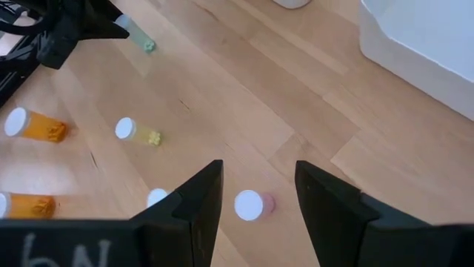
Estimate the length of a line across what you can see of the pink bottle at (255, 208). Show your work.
Real span ≈ 2.5 cm
Endpoints: (255, 190), (255, 220)
Apparent span = 220 - 190 = 30 px
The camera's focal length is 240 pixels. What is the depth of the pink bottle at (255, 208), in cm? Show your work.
Distance = focal length * real span / apparent span = 240 * 2.5 / 30 = 20.0 cm
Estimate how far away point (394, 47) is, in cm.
21.3
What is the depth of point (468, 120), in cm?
22.2
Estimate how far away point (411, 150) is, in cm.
23.1
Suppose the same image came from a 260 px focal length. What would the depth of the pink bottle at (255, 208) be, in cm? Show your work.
Distance = focal length * real span / apparent span = 260 * 2.5 / 30 = 21.7 cm
